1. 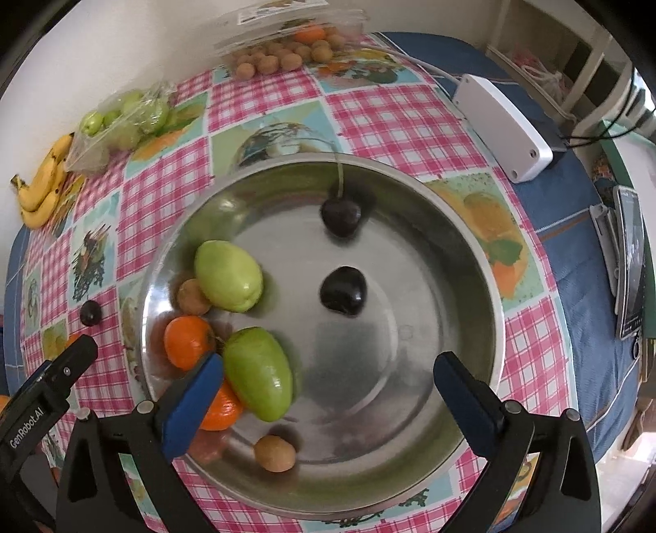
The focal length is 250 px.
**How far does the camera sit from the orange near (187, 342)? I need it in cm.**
12.9 centimetres.

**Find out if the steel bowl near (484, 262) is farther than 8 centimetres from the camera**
Yes.

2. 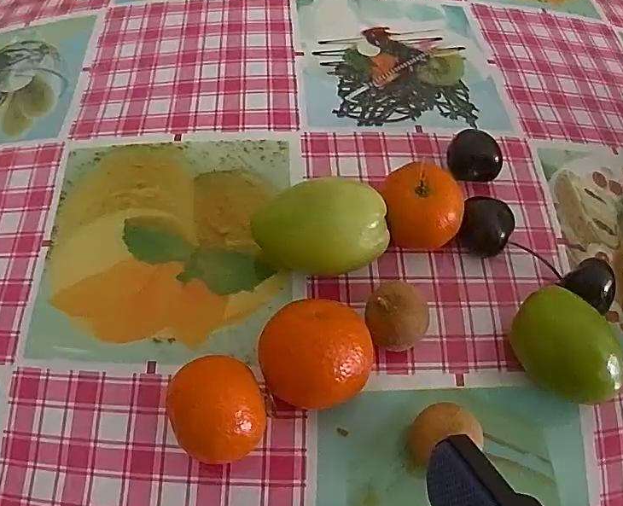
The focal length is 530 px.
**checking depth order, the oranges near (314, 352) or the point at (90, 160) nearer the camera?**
The oranges near (314, 352).

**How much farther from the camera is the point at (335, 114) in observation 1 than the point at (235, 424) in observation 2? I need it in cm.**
3.5 centimetres.

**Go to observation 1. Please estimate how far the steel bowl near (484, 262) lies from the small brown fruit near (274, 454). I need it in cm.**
16.5 centimetres.

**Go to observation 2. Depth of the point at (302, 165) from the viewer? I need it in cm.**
24.4 centimetres.

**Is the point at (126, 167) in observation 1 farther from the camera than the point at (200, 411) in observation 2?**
Yes.

